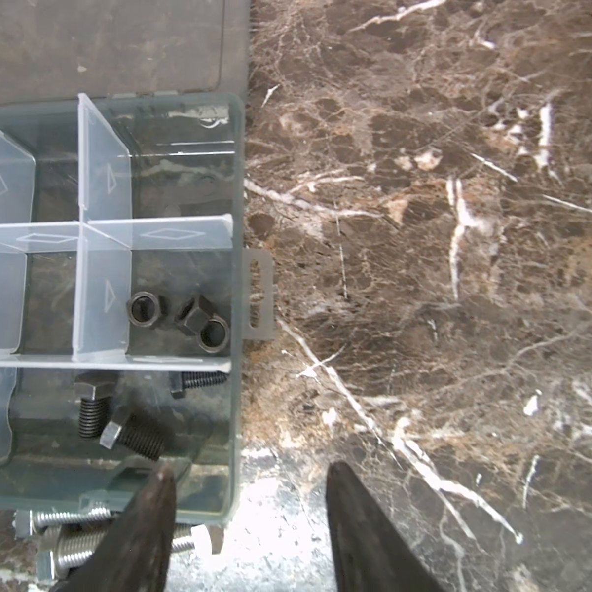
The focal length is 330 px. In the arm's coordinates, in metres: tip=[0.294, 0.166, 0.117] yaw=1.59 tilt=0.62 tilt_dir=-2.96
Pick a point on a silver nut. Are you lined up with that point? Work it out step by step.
Silver nut: at (198, 311)
Spot straight below the gripper: (269, 409)
Offset right in the picture: about -0.040 m
Offset up in the picture: about 0.055 m
Picture right, in the arm's axes = (cos(yaw), sin(yaw)) = (cos(1.59), sin(1.59)) = (-0.019, 1.000)
Picture up, in the arm's axes = (-sin(yaw), cos(yaw)) = (-1.000, -0.019)
Move = offset right * picture right + offset up * picture up = -0.040 * (-0.019, 1.000) + 0.055 * (-1.000, -0.019) = (-0.054, -0.041) m
Target = tip + move = (0.294, 0.166) + (-0.054, -0.041) = (0.240, 0.125) m
Length of the move = sqrt((-0.054)^2 + (-0.041)^2) = 0.068 m
Lined up (within 0.02 m)? 0.068 >= 0.02, so no
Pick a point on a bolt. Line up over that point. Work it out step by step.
Bolt: at (125, 430)
Spot straight below the gripper: (269, 409)
Offset right in the picture: about -0.079 m
Offset up in the picture: about -0.007 m
Picture right, in the arm's axes = (cos(yaw), sin(yaw)) = (cos(1.59), sin(1.59)) = (-0.019, 1.000)
Picture up, in the arm's axes = (-sin(yaw), cos(yaw)) = (-1.000, -0.019)
Move = offset right * picture right + offset up * picture up = -0.079 * (-0.019, 1.000) + (-0.007) * (-1.000, -0.019) = (0.009, -0.079) m
Target = tip + move = (0.294, 0.166) + (0.009, -0.079) = (0.303, 0.087) m
Length of the move = sqrt(0.009^2 + (-0.079)^2) = 0.080 m
Lined up to begin with (within 0.02 m)? 0.080 >= 0.02, so no
